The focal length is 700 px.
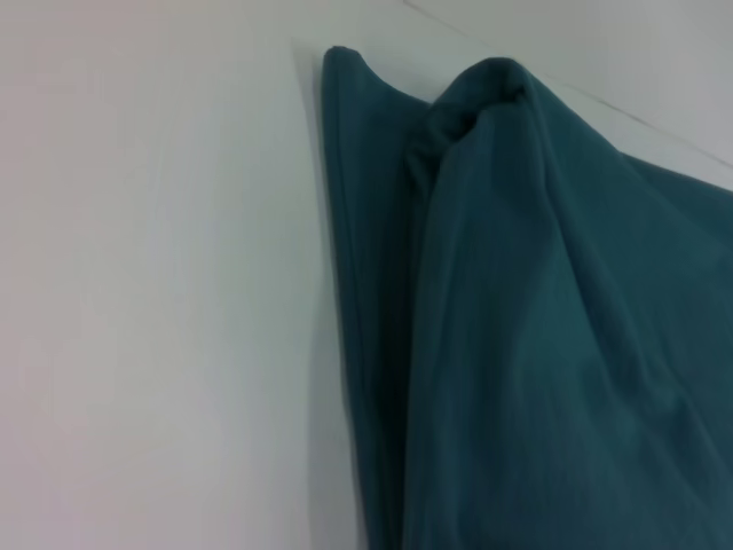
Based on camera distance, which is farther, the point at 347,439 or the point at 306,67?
the point at 306,67

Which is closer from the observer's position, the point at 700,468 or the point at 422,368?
the point at 422,368

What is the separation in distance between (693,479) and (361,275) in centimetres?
16.2

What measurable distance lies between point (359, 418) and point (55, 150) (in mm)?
119

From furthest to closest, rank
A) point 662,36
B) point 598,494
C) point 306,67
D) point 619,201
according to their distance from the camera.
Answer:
point 662,36 → point 619,201 → point 306,67 → point 598,494

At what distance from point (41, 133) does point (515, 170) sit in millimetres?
162

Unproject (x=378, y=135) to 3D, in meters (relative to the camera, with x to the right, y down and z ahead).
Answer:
(0.008, -0.057, 0.276)

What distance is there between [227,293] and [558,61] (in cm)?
28.6

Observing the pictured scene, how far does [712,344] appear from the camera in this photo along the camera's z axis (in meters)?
0.348

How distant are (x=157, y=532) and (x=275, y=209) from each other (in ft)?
0.363

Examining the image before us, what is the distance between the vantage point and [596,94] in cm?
41.9

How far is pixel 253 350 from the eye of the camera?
20.7 centimetres

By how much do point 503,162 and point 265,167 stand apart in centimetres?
9.0

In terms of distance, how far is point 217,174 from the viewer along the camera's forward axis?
0.230 m

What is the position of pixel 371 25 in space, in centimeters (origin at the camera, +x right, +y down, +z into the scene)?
(0.6, -11.6, 32.1)

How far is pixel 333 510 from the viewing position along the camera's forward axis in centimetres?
19.7

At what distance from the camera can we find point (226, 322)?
206 millimetres

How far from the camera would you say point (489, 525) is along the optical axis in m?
0.206

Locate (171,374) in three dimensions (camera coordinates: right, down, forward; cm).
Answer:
(-5.1, 2.6, 18.9)

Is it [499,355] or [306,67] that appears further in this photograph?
[306,67]

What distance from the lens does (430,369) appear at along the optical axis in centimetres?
21.8

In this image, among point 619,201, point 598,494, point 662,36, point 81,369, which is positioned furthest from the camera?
point 662,36

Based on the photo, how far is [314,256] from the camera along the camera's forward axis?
9.34 inches
